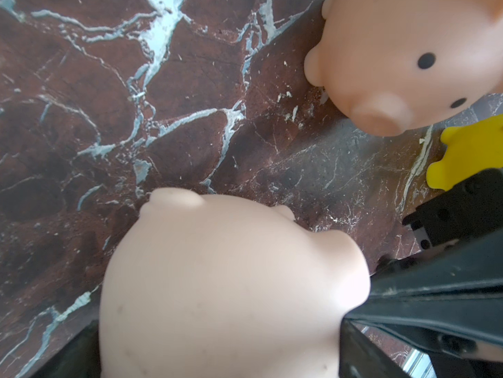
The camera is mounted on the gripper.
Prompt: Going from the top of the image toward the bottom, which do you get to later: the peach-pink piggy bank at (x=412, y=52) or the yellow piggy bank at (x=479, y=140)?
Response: The yellow piggy bank

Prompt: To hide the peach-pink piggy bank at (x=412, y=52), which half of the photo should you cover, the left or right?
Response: Right

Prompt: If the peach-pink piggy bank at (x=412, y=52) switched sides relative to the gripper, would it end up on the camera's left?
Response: Yes

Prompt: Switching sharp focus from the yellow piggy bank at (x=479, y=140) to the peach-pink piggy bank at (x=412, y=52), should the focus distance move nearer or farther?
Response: Nearer

